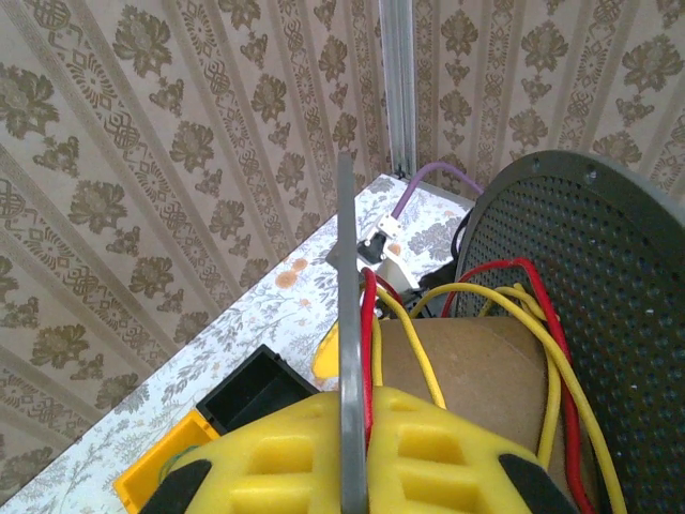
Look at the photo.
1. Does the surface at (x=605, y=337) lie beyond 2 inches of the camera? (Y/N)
Y.
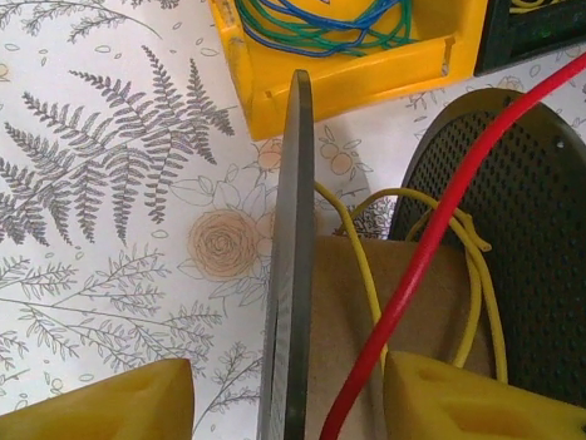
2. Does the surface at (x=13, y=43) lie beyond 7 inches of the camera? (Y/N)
Y.
